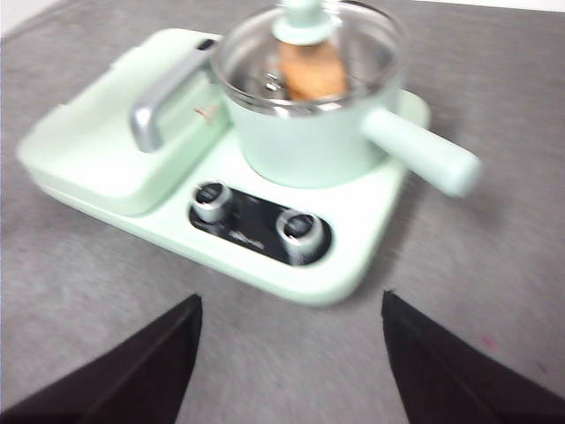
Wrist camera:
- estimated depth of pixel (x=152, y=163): 347 mm
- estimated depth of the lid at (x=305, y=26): 301 mm
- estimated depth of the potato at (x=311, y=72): 323 mm
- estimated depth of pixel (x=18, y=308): 375 mm
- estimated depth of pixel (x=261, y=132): 313 mm
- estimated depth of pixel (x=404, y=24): 612 mm
